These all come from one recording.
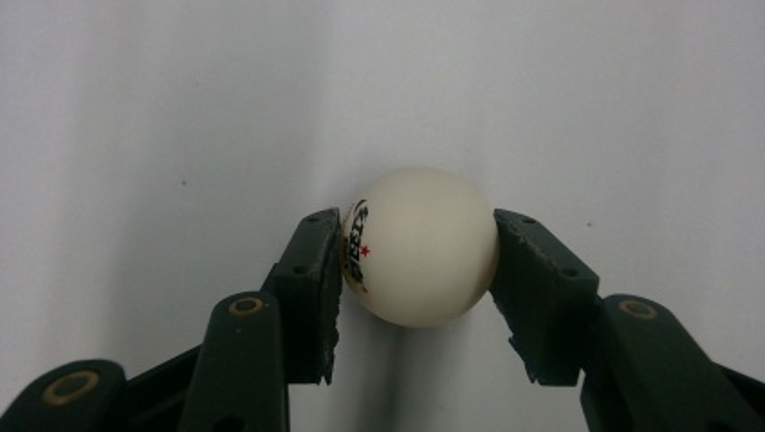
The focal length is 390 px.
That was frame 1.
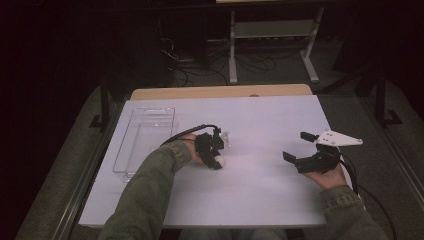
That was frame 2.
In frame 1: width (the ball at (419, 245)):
3.3 cm
